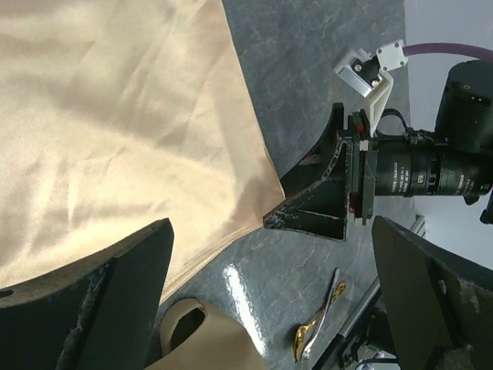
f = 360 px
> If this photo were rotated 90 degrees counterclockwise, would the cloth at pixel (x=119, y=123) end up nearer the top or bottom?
bottom
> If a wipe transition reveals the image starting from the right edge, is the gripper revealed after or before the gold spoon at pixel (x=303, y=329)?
after
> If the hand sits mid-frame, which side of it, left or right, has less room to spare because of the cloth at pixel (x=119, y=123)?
left
